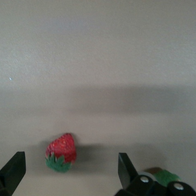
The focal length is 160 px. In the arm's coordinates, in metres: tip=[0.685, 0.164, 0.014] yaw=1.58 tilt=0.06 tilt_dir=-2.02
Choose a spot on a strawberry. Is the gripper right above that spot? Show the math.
Strawberry: at (61, 152)
Spot straight below the gripper: (73, 156)
Gap right in the image ~ -0.012 m
Gap up in the image ~ 0.007 m
Image right, in the arm's axes = (cos(yaw), sin(yaw)) = (cos(1.58), sin(1.58)) = (-0.009, 1.000)
Image up, in the arm's axes = (-sin(yaw), cos(yaw)) = (-1.000, -0.009)
Move = gap right * image right + gap up * image up = -0.012 * (-0.009, 1.000) + 0.007 * (-1.000, -0.009) = (-0.007, -0.012) m
Goal = tip + move = (0.685, 0.164) + (-0.007, -0.012) = (0.678, 0.152) m
Distance to move = sqrt((-0.007)**2 + (-0.012)**2) = 0.014 m
Lined up (within 0.02 m)? 0.014 < 0.02, so yes
